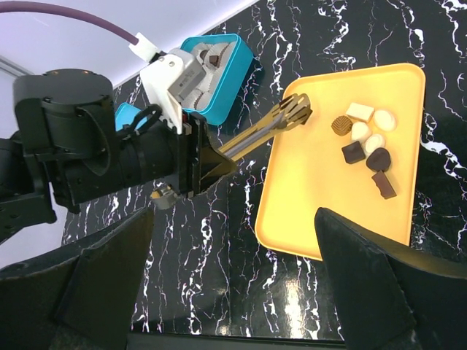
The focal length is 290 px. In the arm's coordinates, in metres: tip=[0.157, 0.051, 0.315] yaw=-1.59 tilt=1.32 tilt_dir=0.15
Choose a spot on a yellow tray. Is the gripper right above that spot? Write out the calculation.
Yellow tray: pixel (309, 176)
Where the gripper would land: (361, 264)
Gap right in the image ≈ -0.057 m
Gap up in the image ≈ 0.140 m
Image right, in the arm's axes = (cos(yaw), sin(yaw)) = (cos(-1.59), sin(-1.59)) = (-0.019, -1.000)
Image up, in the arm's axes = (-sin(yaw), cos(yaw)) = (1.000, -0.019)
Move = gap right · image right + gap up · image up = -0.057 · (-0.019, -1.000) + 0.140 · (1.000, -0.019) = (0.141, 0.054) m
Target = tip + move = (0.157, 0.051) + (0.141, 0.054) = (0.298, 0.105) m
Length of the move = √(0.141² + 0.054²) = 0.151 m
Lined up (within 0.02 m)? 0.151 ≥ 0.02, so no
